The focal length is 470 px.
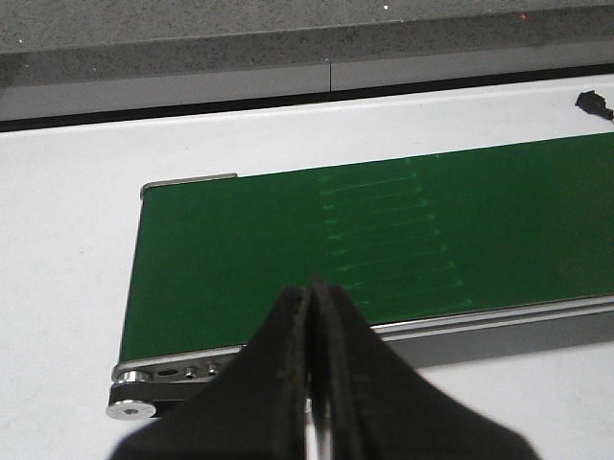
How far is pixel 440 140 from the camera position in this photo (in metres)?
0.52

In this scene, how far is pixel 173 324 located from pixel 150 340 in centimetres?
1.7

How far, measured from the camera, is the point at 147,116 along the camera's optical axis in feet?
1.86

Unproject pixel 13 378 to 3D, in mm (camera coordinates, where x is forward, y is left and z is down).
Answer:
(356, 221, 127)

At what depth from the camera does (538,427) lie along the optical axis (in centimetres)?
31.8

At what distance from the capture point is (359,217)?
0.36m

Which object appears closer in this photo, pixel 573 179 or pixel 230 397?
pixel 230 397

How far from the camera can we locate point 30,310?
15.51 inches

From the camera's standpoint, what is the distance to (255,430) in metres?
0.06

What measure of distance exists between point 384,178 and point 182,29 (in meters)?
0.29

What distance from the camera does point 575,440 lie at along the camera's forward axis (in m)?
0.31

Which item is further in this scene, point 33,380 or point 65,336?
point 65,336

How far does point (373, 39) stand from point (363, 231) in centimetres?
26.5

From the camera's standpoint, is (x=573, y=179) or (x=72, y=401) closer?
(x=72, y=401)

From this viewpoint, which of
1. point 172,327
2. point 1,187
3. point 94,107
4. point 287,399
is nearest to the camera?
point 287,399

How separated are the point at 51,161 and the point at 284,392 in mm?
534

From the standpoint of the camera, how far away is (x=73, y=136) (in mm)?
547

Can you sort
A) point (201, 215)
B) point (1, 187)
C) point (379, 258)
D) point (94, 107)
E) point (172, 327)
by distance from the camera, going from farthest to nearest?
point (94, 107) → point (1, 187) → point (201, 215) → point (379, 258) → point (172, 327)

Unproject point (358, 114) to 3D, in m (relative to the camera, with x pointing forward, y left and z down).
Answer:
(0.553, -0.059, -0.111)

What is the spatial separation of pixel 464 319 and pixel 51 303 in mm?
329

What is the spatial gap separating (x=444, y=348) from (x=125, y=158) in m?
0.38

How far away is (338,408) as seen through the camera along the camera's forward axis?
0.07m

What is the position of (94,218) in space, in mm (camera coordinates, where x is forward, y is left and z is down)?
(461, 207, 9)
